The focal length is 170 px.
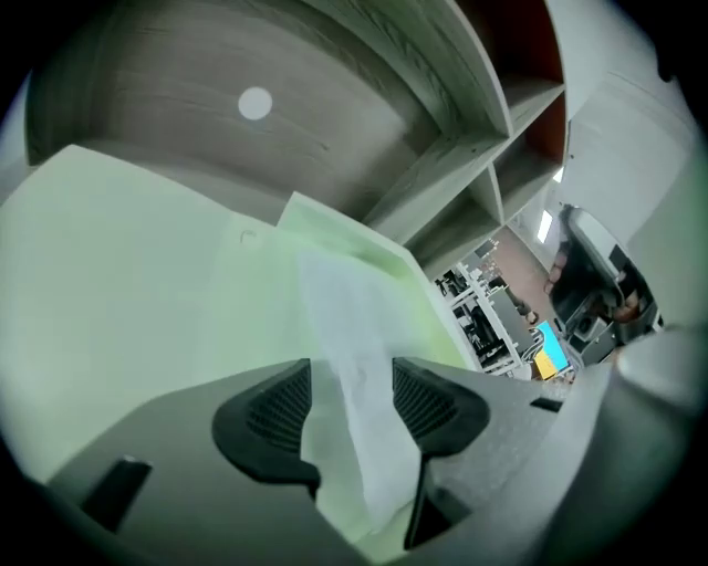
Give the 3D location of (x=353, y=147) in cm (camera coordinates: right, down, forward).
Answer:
(-0.1, -23.6, 24.9)

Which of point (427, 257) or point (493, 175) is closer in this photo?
point (493, 175)

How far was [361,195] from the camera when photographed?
33.2 cm

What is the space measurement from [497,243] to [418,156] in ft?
9.04

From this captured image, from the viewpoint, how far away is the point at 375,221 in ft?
1.16

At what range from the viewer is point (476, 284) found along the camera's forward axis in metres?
1.75

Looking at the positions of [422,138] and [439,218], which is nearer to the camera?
[422,138]

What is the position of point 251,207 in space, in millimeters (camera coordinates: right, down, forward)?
(-191, -137, 268)

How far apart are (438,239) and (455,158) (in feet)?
0.95

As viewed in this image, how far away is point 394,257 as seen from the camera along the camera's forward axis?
0.814 feet

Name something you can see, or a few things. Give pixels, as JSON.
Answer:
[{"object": "green folder", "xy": [134, 289]}, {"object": "white sheet", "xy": [349, 366]}]

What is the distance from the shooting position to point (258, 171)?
237 millimetres

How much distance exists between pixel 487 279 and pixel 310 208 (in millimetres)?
2439

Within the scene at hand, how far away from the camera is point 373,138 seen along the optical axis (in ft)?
0.79

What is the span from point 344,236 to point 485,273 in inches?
93.33

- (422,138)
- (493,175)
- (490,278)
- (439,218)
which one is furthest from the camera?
(490,278)

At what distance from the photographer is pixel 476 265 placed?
1.78m

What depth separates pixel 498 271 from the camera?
6.174 feet
